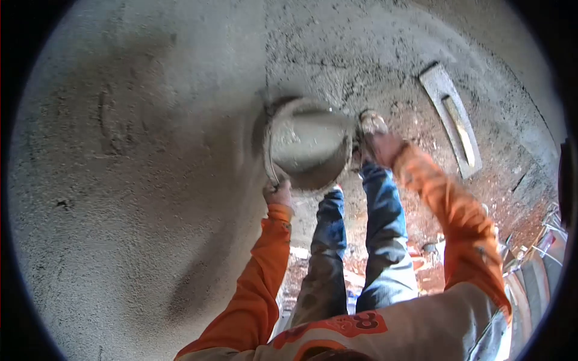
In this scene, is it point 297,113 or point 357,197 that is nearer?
point 297,113

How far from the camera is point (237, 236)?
1.735 ft

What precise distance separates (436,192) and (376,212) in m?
0.26

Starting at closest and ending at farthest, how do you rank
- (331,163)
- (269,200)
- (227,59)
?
(227,59), (269,200), (331,163)

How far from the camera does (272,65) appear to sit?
498mm

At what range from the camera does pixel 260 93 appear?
1.734ft

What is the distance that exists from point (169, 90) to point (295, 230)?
1131 millimetres

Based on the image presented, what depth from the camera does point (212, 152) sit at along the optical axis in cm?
33.1

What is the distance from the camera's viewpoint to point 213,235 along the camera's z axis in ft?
1.25

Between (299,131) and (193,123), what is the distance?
32.3cm

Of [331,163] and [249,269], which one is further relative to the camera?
[331,163]

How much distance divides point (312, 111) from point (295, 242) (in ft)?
3.58

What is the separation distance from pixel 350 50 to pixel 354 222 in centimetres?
85.1

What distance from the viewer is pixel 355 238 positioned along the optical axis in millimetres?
1089

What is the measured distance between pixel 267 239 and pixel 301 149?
293mm

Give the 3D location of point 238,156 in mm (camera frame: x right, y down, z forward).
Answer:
(-137, -75, 464)

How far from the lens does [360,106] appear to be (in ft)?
1.81

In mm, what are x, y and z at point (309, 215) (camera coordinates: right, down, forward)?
(100, 170, 1024)

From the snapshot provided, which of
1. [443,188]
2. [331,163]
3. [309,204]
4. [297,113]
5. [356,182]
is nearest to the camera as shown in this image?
[443,188]

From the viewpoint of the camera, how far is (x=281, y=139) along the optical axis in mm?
539

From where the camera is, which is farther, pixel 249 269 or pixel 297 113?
pixel 297 113

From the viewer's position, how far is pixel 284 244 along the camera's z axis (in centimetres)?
38.7

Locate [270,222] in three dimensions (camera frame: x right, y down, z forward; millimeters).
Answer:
(-47, 81, 398)
